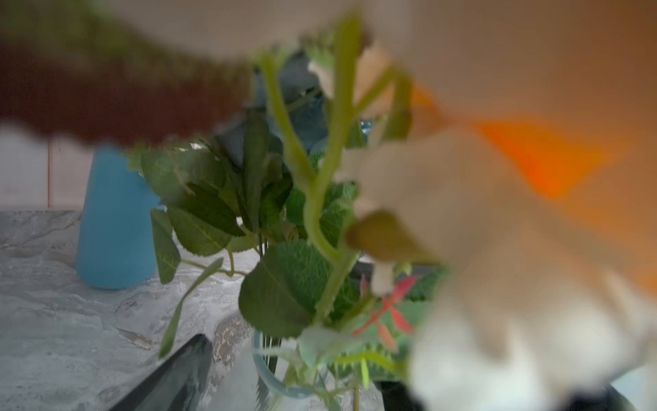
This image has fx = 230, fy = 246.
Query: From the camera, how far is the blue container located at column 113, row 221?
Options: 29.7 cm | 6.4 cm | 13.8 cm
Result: 29.7 cm
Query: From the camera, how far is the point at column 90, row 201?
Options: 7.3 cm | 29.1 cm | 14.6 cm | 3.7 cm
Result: 29.1 cm
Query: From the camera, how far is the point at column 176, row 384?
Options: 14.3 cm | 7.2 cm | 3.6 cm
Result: 7.2 cm
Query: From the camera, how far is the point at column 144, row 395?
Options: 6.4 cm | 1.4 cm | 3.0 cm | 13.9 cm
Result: 6.4 cm
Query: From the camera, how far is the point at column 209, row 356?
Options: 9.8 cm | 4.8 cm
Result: 9.8 cm
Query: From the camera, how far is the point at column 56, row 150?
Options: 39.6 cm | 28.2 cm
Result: 39.6 cm
